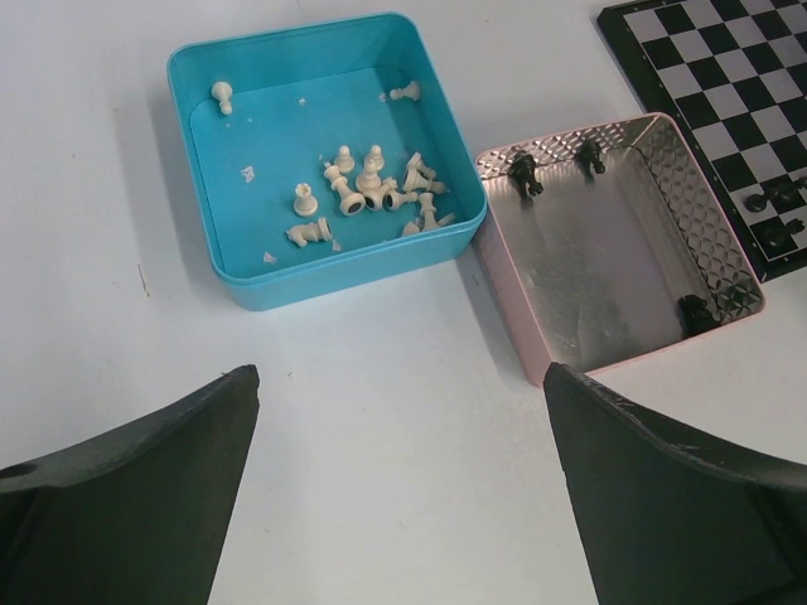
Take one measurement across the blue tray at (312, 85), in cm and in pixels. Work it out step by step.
Actual span ≈ 19.5 cm
Edges: (298, 27), (362, 283)
Span in the image = √((362 − 298)² + (283 − 27)²) = 264 px
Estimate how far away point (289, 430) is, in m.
0.326
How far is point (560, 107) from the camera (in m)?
0.427
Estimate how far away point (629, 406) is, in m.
0.103
